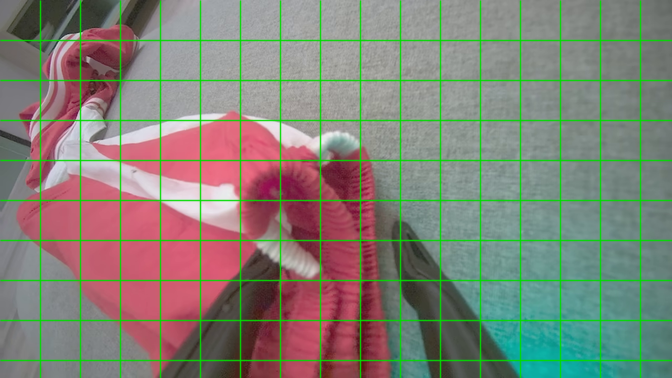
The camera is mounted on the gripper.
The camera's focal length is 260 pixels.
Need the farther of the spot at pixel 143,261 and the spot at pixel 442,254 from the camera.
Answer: The spot at pixel 143,261
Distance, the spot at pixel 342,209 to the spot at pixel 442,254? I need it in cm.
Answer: Roughly 3.7 centimetres
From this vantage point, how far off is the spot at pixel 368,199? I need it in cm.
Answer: Roughly 8.9 centimetres
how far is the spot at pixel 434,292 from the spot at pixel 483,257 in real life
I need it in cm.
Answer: Roughly 2.1 centimetres
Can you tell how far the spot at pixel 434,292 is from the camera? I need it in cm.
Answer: Roughly 7.3 centimetres
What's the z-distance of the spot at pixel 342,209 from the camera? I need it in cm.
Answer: Roughly 8.2 centimetres
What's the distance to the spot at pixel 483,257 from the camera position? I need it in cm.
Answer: Roughly 8.0 centimetres
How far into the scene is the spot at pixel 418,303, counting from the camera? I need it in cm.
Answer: Roughly 7.9 centimetres
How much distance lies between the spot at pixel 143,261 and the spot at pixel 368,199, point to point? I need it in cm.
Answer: Roughly 11.6 centimetres
